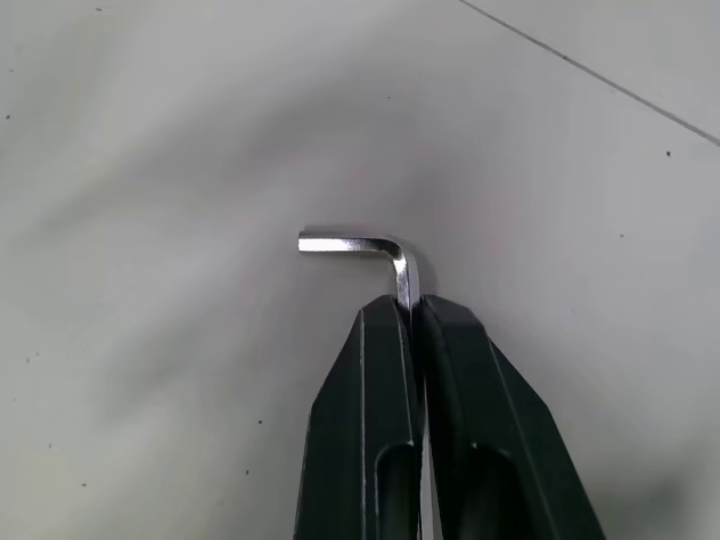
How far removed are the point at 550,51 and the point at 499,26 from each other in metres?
0.017

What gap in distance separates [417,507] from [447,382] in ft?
0.060

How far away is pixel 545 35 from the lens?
0.131m

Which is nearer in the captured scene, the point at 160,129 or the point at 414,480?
the point at 414,480

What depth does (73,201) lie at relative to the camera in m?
0.114

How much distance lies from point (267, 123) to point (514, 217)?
0.068m

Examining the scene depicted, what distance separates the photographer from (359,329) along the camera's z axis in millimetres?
76

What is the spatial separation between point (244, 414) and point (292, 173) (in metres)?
0.059

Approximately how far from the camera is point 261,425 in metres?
0.094

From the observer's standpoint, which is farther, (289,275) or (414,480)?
(289,275)

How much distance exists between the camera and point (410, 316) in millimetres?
98

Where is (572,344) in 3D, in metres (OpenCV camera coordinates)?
(0.047, 0.017, 0.100)

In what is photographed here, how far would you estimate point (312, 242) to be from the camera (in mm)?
109

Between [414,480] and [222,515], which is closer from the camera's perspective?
[414,480]

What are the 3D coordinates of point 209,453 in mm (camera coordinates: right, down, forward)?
(-31, 38, 93)

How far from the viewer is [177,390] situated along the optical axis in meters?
0.098

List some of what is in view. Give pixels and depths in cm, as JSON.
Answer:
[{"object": "bare desk", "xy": [166, 133], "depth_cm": 11.9}, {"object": "loose hex key", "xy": [377, 248], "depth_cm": 10.7}]

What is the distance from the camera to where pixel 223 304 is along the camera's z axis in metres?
0.105
